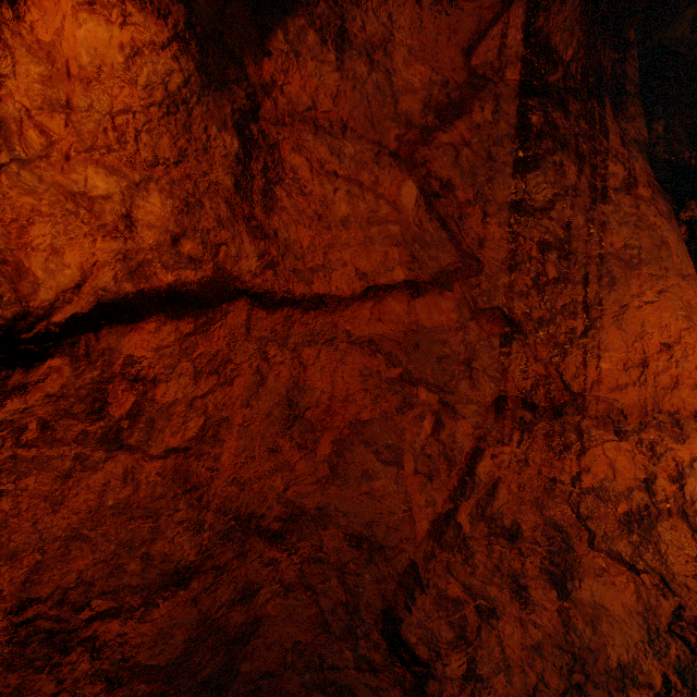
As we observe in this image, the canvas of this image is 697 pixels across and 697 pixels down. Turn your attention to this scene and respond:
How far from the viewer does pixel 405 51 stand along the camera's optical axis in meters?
1.98

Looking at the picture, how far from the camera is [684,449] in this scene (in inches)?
77.4

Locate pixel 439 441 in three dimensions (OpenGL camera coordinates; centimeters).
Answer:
(49, -50, -188)

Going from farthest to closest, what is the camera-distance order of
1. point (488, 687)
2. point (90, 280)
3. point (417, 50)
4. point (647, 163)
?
point (647, 163)
point (417, 50)
point (488, 687)
point (90, 280)

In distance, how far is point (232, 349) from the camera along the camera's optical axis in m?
1.54

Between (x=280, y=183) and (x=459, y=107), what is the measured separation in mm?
1142

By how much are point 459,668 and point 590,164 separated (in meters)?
2.92

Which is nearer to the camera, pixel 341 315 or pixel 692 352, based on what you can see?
pixel 341 315

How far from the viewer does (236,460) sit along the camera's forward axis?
5.09 feet

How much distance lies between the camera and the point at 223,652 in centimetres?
154

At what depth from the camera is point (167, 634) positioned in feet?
4.60

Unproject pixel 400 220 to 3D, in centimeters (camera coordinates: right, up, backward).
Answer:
(28, 69, -187)

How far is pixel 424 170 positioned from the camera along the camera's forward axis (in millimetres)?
1913

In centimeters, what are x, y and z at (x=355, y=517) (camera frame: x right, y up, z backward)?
(4, -86, -178)

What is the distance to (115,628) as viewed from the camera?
1.36 metres

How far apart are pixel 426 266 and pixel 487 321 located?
468 mm

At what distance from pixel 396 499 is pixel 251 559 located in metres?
0.75

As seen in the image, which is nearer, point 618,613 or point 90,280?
point 90,280

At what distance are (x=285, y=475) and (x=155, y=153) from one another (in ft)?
4.89

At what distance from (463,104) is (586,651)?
2.94 meters

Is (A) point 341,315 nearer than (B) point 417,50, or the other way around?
(A) point 341,315

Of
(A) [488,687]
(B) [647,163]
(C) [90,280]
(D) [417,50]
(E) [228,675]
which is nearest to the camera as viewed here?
(C) [90,280]

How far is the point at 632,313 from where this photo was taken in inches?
83.0
